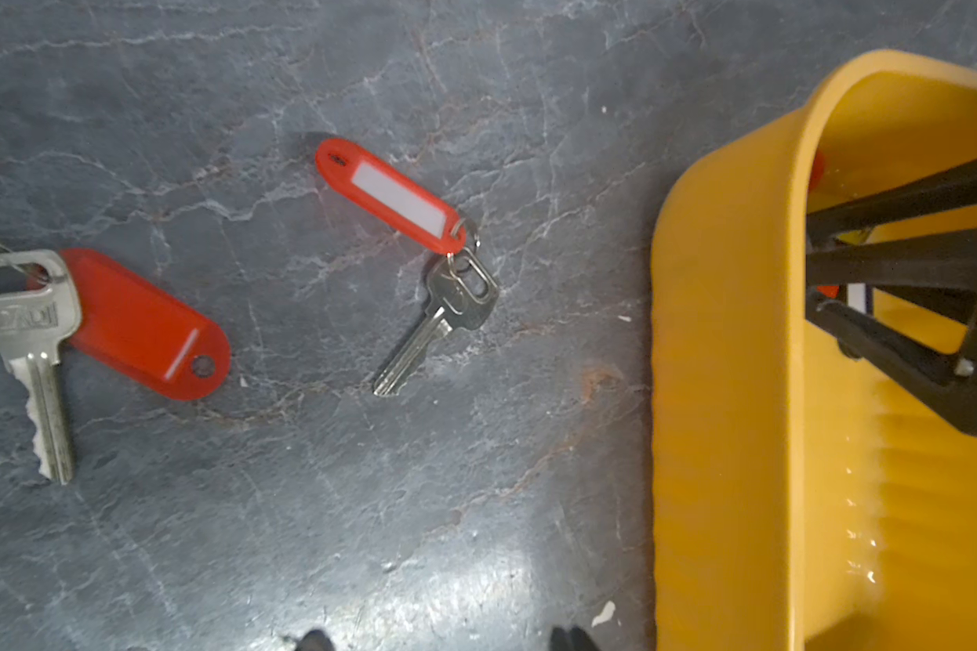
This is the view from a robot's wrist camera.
<question>Which is farther from the robot gripper's fingertips: the red tag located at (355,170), or the yellow box located at (867,539)?</question>
<answer>yellow box</answer>
<question>Which horizontal side of the robot's hand does the silver key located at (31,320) occupy in the photo?</question>
<answer>left</answer>
<question>Seen from the camera, does the silver key have to move closer or farther to get over to the yellow box located at (867,539)?</question>
<answer>farther</answer>
<question>To get the red tag to the silver key, which way does it have to go in the frame: down or up?</question>
<answer>down</answer>
